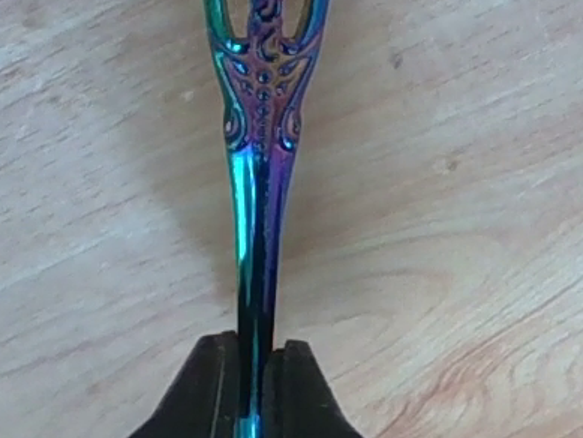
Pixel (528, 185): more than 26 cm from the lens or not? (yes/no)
no
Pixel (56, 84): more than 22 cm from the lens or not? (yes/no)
no
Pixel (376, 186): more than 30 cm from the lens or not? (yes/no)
no
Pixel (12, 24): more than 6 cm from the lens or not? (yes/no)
yes
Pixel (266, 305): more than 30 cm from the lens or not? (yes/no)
no
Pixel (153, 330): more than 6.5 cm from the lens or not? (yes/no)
yes
